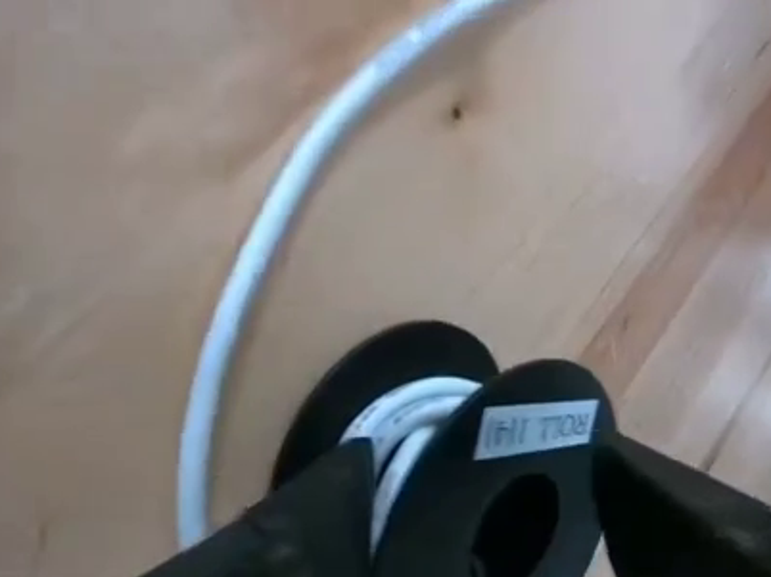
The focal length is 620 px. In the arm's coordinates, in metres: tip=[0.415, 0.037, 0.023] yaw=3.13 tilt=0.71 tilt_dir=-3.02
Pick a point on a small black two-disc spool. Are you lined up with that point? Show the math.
Small black two-disc spool: pixel (486, 528)
Where the gripper would land if it went straight down: (477, 458)
Gap right in the image: about 0.004 m
Gap up in the image: about -0.016 m
Image right, in the arm's axes = (cos(yaw), sin(yaw)) = (cos(3.13), sin(3.13)) = (-1.000, 0.012)
Image up, in the arm's axes = (-sin(yaw), cos(yaw)) = (-0.012, -1.000)
Move = gap right * image right + gap up * image up = 0.004 * (-1.000, 0.012) + (-0.016) * (-0.012, -1.000) = (-0.004, 0.016) m
Goal = tip + move = (0.415, 0.037) + (-0.004, 0.016) = (0.411, 0.053) m
Length of the move = sqrt((-0.004)^2 + 0.016^2) = 0.016 m
Lined up (within 0.02 m)? 0.016 < 0.02, so yes
